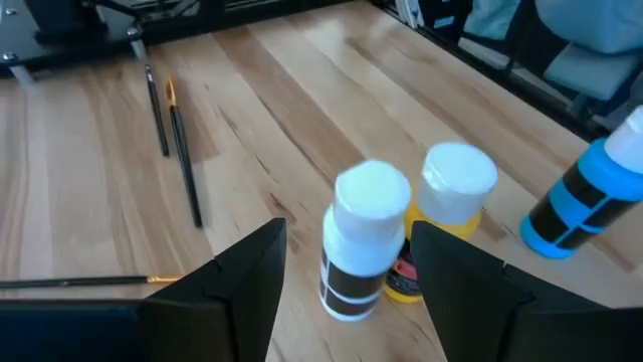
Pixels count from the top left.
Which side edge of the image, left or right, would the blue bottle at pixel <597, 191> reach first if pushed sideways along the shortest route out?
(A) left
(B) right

B

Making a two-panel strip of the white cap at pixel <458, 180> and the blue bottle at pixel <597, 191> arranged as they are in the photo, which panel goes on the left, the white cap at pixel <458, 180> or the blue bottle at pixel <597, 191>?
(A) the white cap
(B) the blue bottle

A

